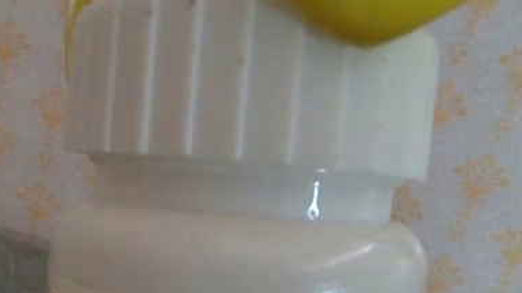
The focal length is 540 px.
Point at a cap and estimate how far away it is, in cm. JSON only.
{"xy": [206, 70], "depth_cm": 5.1}
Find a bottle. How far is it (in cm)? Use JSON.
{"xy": [236, 284], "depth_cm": 5.0}
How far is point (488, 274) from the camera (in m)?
0.62
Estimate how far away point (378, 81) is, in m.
0.05
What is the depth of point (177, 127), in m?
0.05
